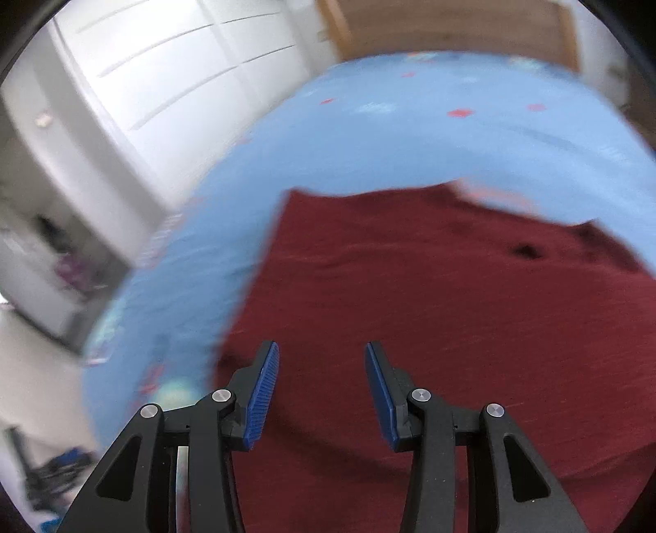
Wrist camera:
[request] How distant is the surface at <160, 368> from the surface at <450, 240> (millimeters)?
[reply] 350
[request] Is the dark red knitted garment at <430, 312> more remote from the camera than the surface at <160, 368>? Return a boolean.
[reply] False
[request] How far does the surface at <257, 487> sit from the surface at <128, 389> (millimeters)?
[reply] 252
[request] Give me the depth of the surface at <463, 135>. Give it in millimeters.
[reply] 313
